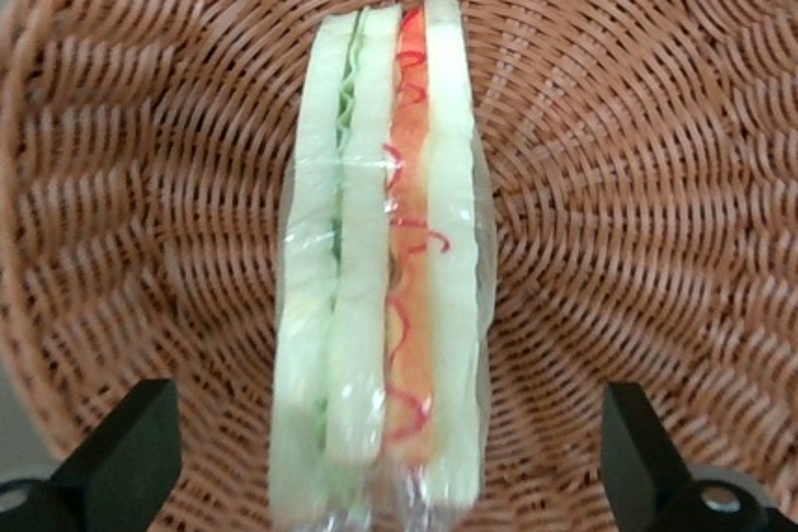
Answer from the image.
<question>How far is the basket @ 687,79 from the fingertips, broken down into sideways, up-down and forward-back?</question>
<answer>I'd say 3.8 inches to the right, 2.6 inches up and 3.9 inches forward.</answer>
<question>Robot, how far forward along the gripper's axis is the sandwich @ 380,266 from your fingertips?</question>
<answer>About 0.7 inches along the axis.</answer>
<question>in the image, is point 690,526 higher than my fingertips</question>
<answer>No.</answer>
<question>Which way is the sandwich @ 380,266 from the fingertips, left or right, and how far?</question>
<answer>My estimate is 0.2 inches to the left.</answer>
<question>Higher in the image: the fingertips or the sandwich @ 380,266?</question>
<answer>The sandwich @ 380,266 is higher in the image.</answer>
